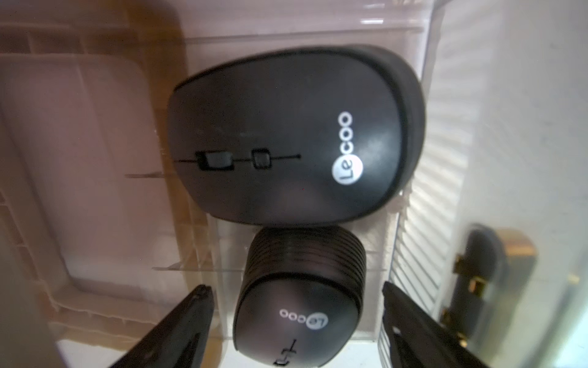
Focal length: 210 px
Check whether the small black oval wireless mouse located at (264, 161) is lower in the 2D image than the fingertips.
no
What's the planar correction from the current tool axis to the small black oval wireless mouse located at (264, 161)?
1.1 cm to the left, 6.1 cm up
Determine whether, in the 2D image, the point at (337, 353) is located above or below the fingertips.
below
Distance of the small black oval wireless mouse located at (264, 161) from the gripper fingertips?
~6.2 cm
